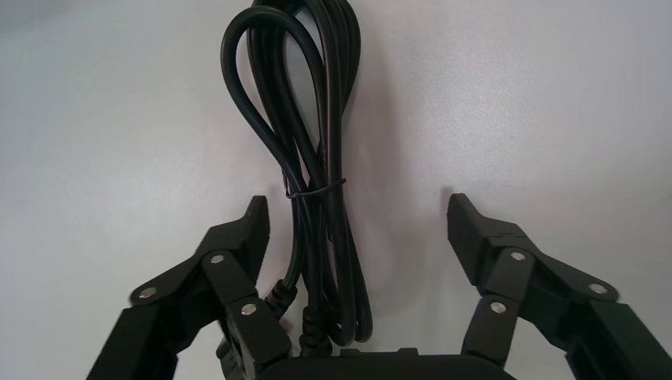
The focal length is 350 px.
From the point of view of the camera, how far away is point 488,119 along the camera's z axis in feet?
0.566

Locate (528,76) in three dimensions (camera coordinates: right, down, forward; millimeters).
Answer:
(94, -58, 167)

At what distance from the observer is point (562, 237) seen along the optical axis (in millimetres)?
182

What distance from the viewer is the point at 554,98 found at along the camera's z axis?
0.169 meters

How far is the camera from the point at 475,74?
0.168 meters

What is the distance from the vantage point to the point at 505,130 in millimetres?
173

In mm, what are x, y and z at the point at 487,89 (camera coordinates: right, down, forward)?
(75, -52, 170)

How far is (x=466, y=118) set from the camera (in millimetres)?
173

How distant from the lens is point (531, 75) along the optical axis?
0.550ft

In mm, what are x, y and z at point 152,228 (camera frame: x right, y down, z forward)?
(-104, 19, 194)

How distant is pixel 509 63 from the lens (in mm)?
167

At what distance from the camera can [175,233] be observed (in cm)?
19.4
